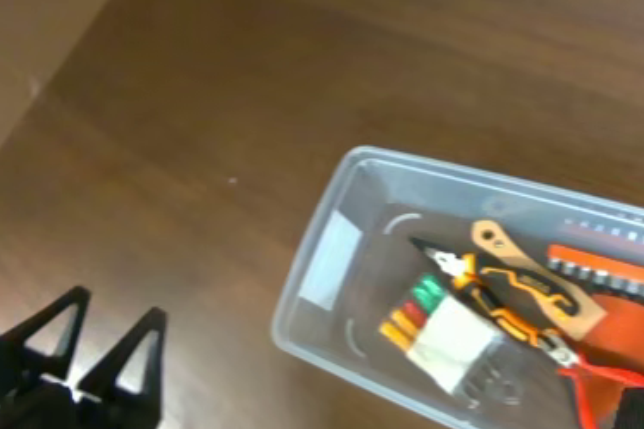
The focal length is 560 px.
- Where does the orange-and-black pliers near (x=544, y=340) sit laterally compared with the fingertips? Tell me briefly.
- Close to 16.0 cm right.
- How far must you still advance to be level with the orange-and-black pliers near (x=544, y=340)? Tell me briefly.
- Roughly 28.7 cm.
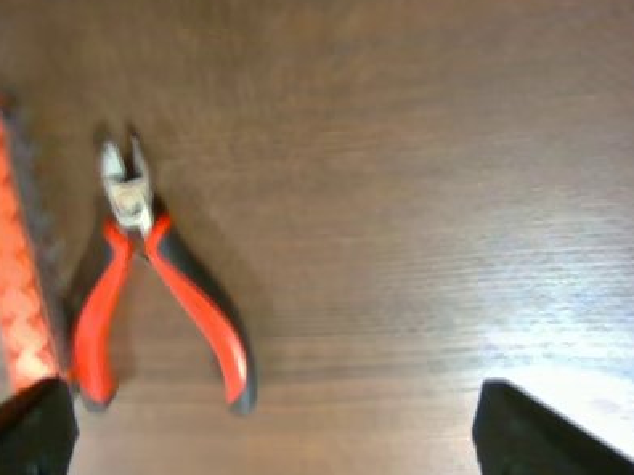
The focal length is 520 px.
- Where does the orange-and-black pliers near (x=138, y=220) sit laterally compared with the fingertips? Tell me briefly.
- Close to 4.4 cm left.
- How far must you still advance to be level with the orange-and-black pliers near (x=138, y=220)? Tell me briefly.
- Roughly 8.8 cm.
